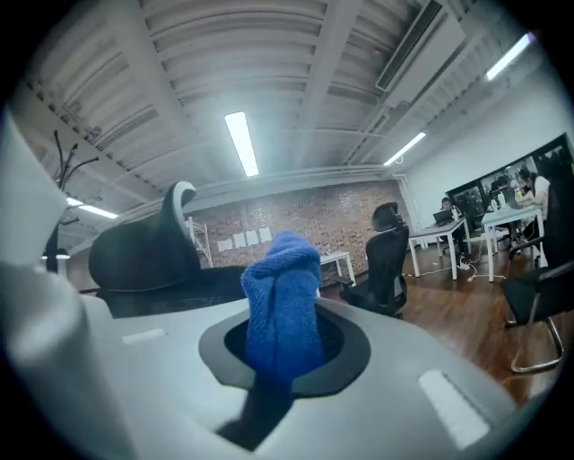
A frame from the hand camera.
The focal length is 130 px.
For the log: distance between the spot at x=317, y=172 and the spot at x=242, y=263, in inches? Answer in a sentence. The Euclidean distance from the spot at x=317, y=172 to the spot at x=242, y=263 measures 97.1 inches.
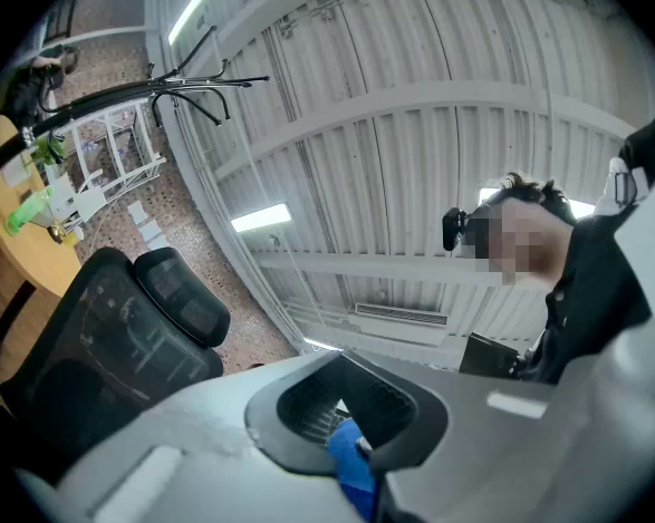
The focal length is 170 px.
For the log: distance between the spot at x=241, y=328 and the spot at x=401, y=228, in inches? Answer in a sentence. The Euclidean distance from the spot at x=241, y=328 to the spot at x=401, y=228 measures 136.4 inches.
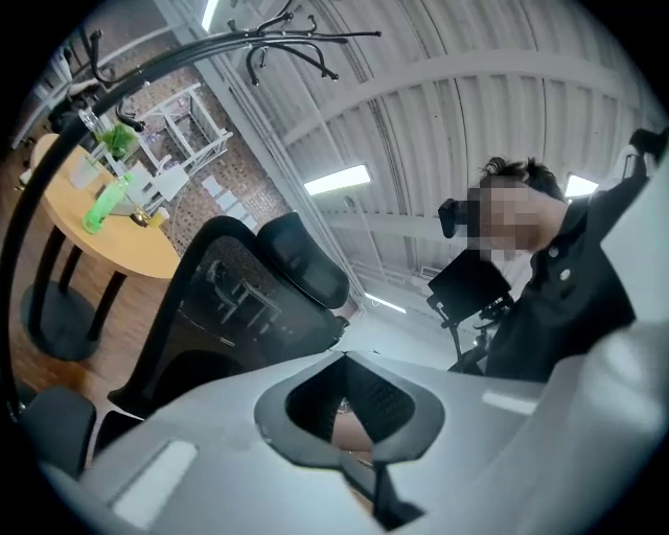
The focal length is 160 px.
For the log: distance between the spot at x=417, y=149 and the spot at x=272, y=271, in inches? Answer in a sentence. The Euclidean distance from the spot at x=417, y=149 to the spot at x=272, y=271 measures 76.4 inches.
